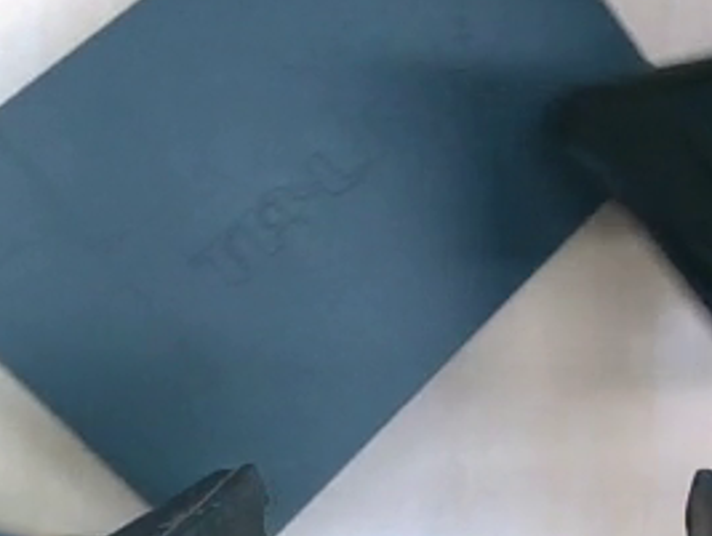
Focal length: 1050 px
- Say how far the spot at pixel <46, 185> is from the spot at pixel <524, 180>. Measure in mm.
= 101
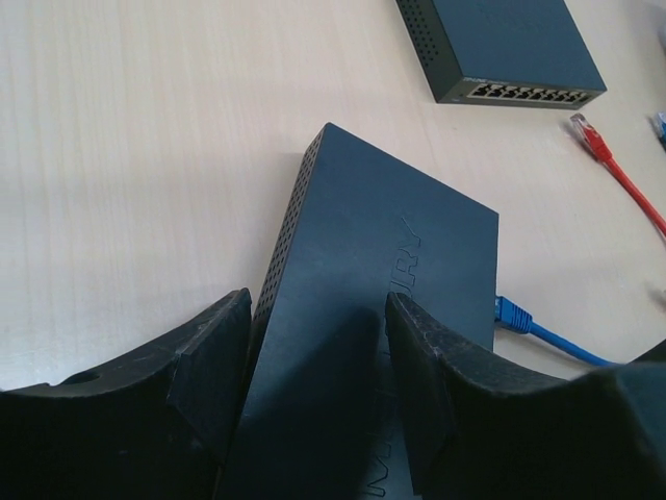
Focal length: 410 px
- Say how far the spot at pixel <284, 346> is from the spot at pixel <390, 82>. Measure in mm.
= 175
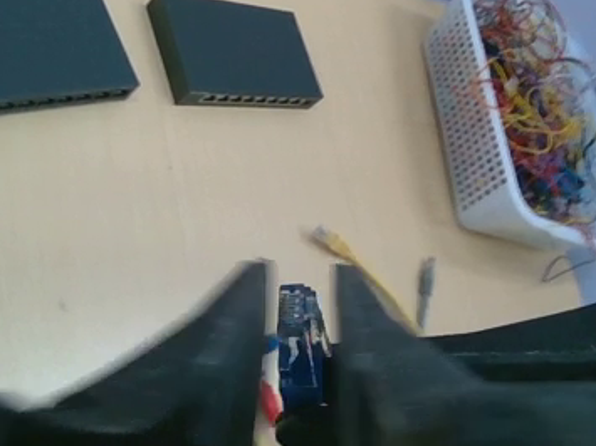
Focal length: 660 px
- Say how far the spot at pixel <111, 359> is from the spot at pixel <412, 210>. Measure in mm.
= 375
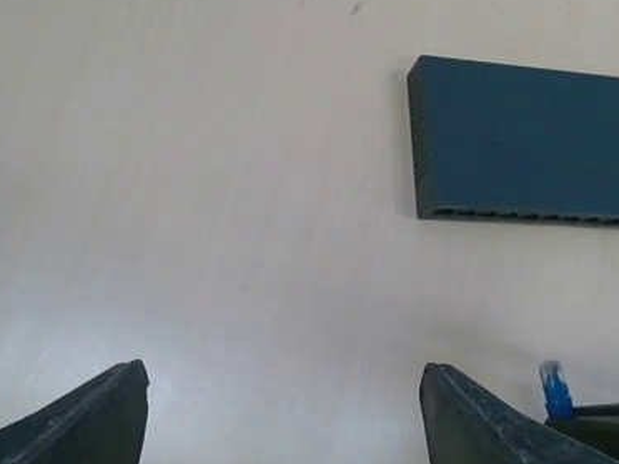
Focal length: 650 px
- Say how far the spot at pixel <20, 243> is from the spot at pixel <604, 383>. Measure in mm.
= 354
